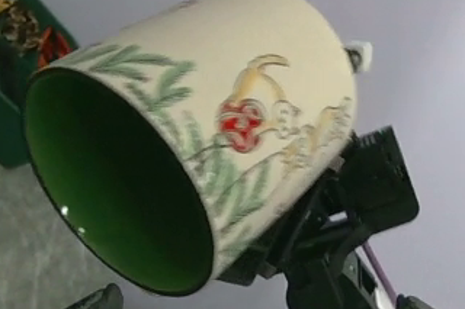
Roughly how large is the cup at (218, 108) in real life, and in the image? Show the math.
Physical span ≈ 14.3 cm
Edge pixels: (65, 218), (330, 29)
Apparent span = √((330 − 65)² + (218 − 29)²) = 325 px
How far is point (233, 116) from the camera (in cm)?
20.2
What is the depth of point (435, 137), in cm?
76.3
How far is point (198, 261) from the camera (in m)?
0.245
